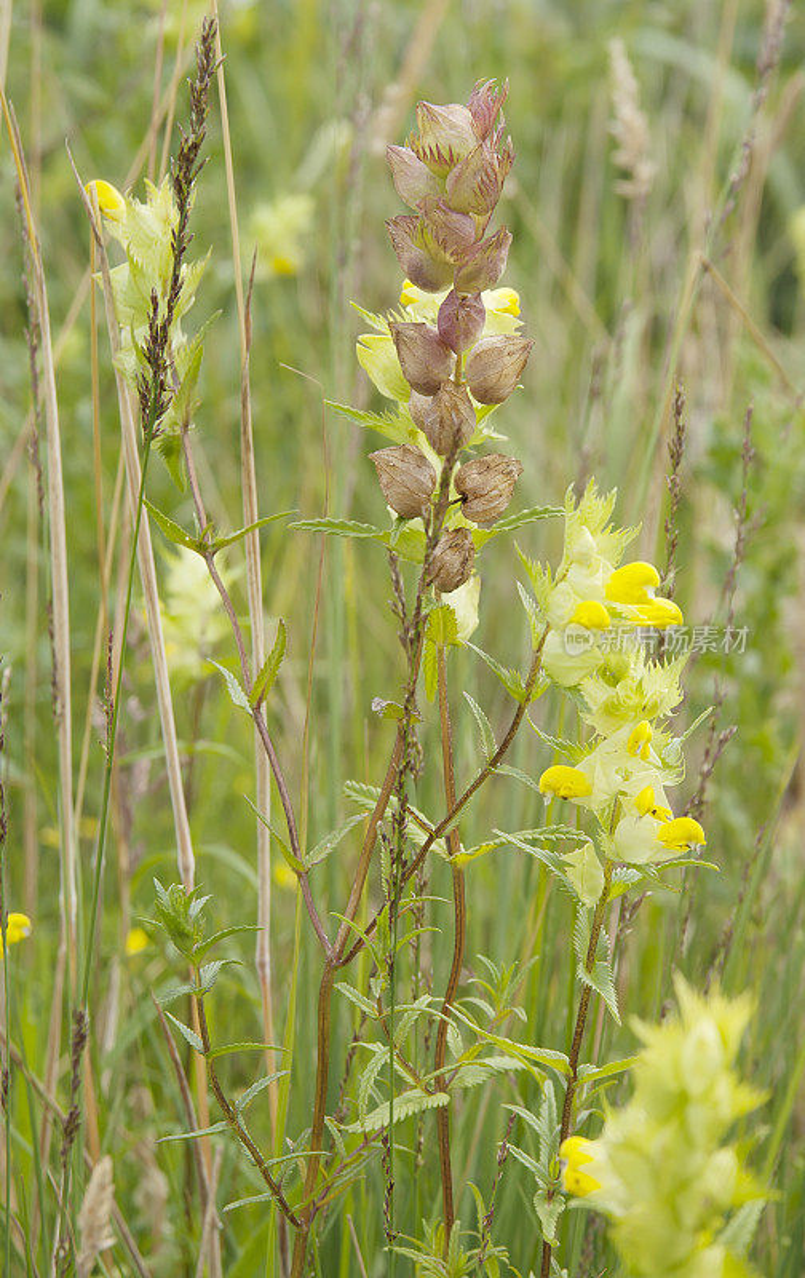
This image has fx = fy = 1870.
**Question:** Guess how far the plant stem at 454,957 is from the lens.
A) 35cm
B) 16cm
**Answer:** A

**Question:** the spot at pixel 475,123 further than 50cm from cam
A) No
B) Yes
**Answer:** A

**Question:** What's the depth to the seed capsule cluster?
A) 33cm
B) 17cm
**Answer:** A

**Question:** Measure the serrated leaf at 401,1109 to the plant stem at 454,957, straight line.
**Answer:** 3cm.

